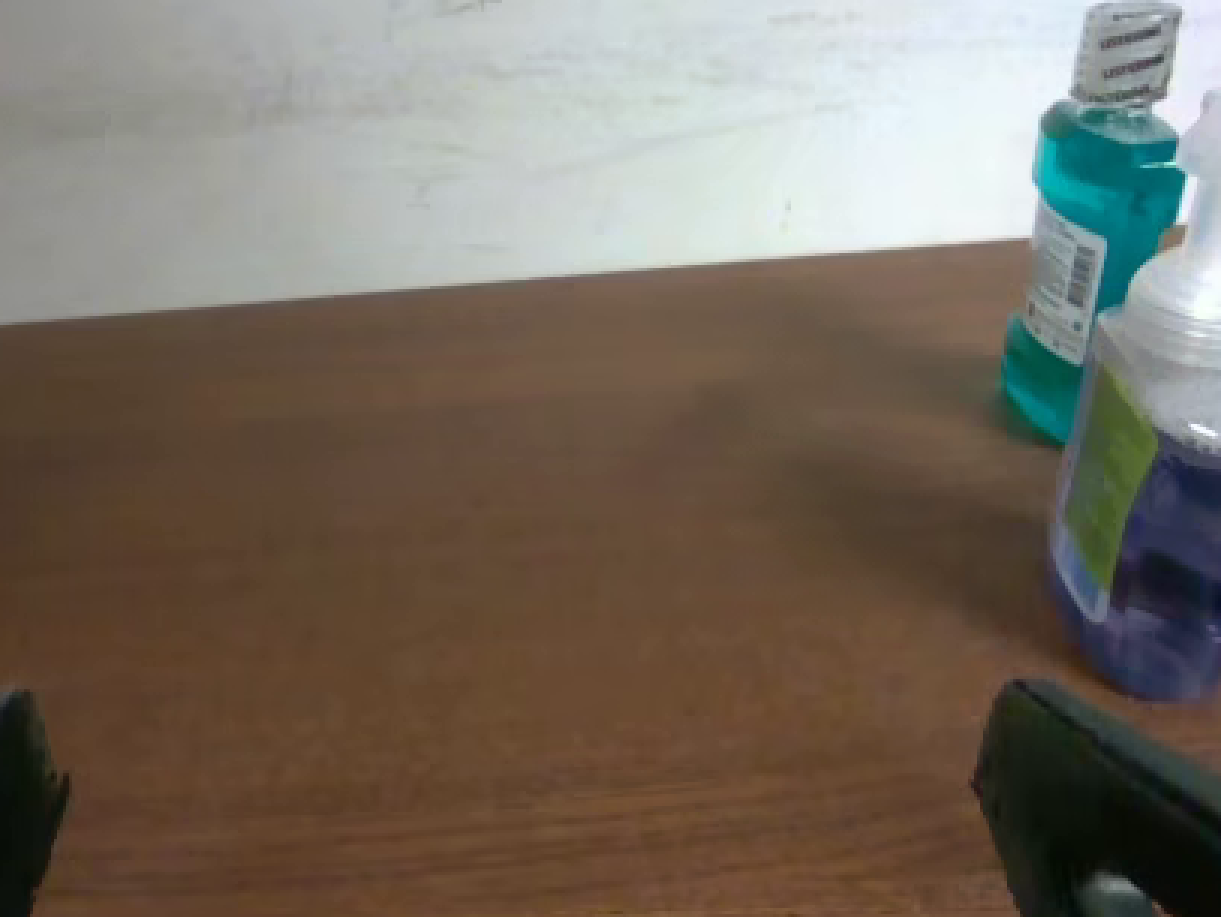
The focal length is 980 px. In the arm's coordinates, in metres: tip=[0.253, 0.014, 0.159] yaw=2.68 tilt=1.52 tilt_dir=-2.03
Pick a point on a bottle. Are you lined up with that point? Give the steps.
Bottle: pixel (1198, 422)
Where the gripper would land if lowered vertically: below the image
Gap right in the image ≈ 0.176 m
Gap up in the image ≈ 0.159 m
Image right, in the arm's axes = (cos(yaw), sin(yaw)) = (cos(2.68), sin(2.68)) = (-0.895, 0.445)
Image up, in the arm's axes = (-sin(yaw), cos(yaw)) = (-0.445, -0.895)
Move = gap right × image right + gap up × image up = 0.176 × (-0.895, 0.445) + 0.159 × (-0.445, -0.895) = (-0.228, -0.064) m
Target = tip + move = (0.253, 0.014) + (-0.228, -0.064) = (0.025, -0.050) m
Distance to move = √((-0.228)² + (-0.064)²) = 0.237 m
Lined up (within 0.02 m)? 0.237 ≥ 0.02, so no
